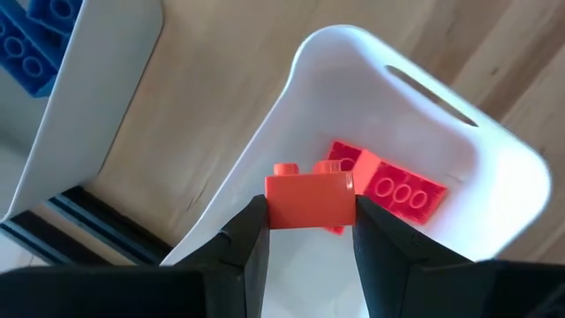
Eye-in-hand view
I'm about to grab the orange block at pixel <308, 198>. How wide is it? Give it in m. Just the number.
0.018
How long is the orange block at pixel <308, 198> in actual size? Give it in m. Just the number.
0.030
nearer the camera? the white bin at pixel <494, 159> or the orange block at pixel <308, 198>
orange block
